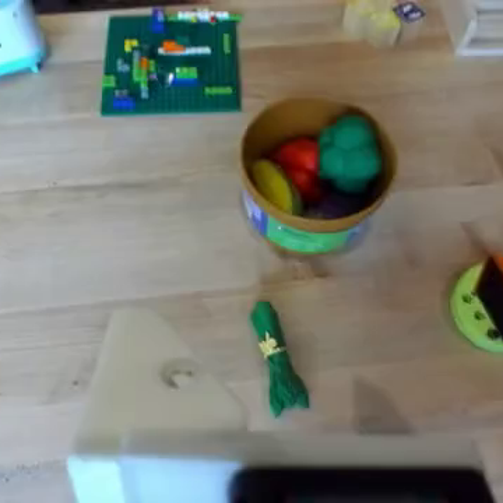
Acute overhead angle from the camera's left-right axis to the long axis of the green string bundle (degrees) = 77
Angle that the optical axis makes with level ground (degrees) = 63
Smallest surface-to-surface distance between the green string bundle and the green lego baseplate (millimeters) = 264
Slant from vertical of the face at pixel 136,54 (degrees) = 86
